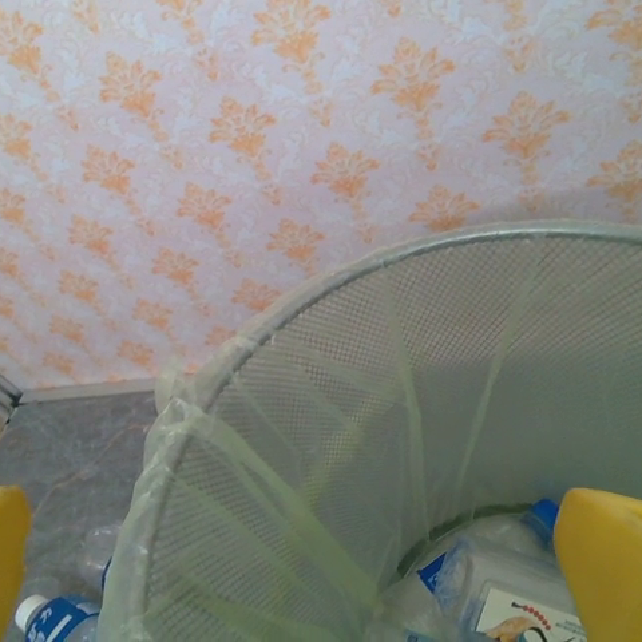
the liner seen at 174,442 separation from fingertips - 0.15 m
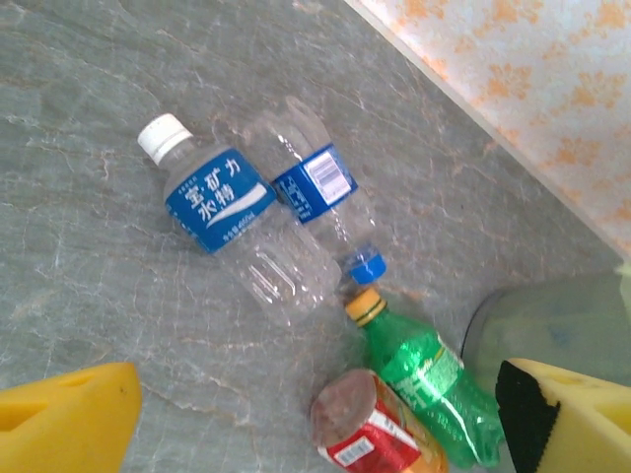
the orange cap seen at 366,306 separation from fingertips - 0.22 m
